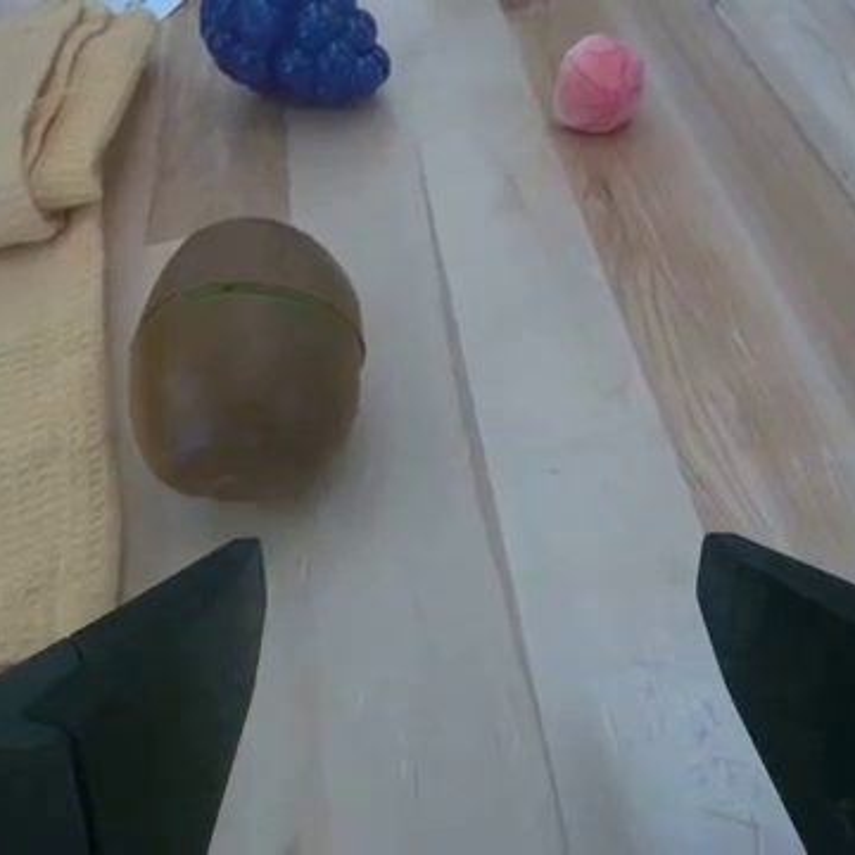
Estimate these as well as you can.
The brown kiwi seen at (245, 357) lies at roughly 15 cm from the camera.
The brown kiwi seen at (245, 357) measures 5 cm across.
